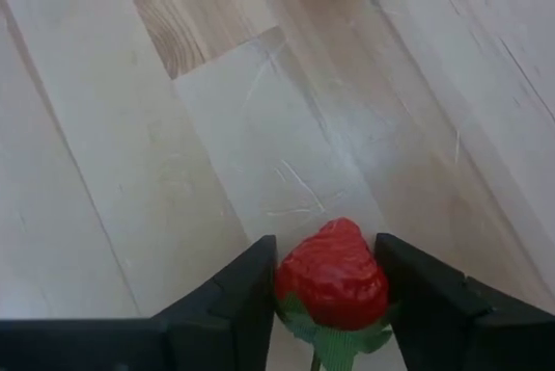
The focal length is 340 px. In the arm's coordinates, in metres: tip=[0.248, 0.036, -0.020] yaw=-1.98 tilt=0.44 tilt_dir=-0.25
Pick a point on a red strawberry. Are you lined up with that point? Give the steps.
Red strawberry: pixel (330, 274)
Where the gripper would land: (328, 246)
Error right in the image: about 0.000 m
Error up in the image: about -0.004 m
Image right, in the arm's axes = (cos(yaw), sin(yaw)) = (cos(-1.98), sin(-1.98)) = (-0.398, -0.917)
Image up, in the arm's axes = (-sin(yaw), cos(yaw)) = (0.917, -0.398)
Move = error right * image right + error up * image up = 0.000 * (-0.398, -0.917) + (-0.004) * (0.917, -0.398) = (-0.004, 0.002) m
New position = tip + move = (0.248, 0.036) + (-0.004, 0.002) = (0.244, 0.038) m
Distance to move = sqrt((-0.004)^2 + 0.002^2) = 0.004 m
Lined up (within 0.02 m)? 0.004 < 0.02, so yes
